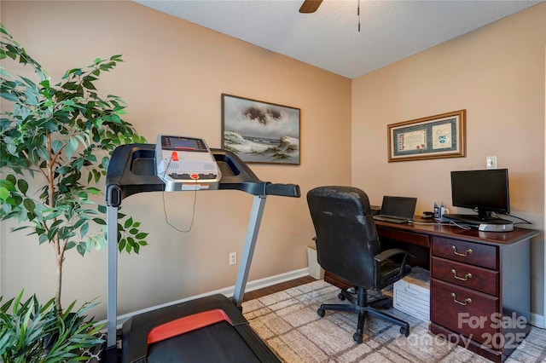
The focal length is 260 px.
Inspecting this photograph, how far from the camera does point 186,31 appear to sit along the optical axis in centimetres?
223

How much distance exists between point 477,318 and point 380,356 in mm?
685

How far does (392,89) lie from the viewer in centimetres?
297

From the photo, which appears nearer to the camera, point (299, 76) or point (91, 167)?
point (91, 167)

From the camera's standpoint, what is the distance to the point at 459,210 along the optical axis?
7.90 ft

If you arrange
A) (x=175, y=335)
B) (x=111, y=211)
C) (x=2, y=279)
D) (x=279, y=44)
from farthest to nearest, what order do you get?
(x=279, y=44) → (x=2, y=279) → (x=175, y=335) → (x=111, y=211)

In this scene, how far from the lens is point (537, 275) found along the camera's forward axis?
199 centimetres

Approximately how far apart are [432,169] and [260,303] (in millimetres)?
2167

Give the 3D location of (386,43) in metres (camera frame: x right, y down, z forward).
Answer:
(1.13, -1.38, 2.54)

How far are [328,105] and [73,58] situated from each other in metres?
2.53

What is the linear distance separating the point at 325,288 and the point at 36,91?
2.69 metres

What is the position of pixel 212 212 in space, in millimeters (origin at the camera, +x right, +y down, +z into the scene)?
(-568, 290, 2379)

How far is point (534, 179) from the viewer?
199 cm

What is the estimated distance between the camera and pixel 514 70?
2.08m

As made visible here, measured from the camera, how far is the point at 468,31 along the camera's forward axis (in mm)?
2340

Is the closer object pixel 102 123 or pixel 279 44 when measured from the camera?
pixel 102 123

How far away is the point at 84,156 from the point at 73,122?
19cm

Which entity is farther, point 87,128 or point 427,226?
point 427,226

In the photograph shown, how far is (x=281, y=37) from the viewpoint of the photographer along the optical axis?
246cm

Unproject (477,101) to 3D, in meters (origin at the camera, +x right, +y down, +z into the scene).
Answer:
(1.84, -0.72, 2.30)

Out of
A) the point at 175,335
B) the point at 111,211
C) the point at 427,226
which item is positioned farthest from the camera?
the point at 427,226

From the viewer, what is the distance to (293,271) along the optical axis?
2.90 metres

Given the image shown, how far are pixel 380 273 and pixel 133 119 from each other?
2.16 m
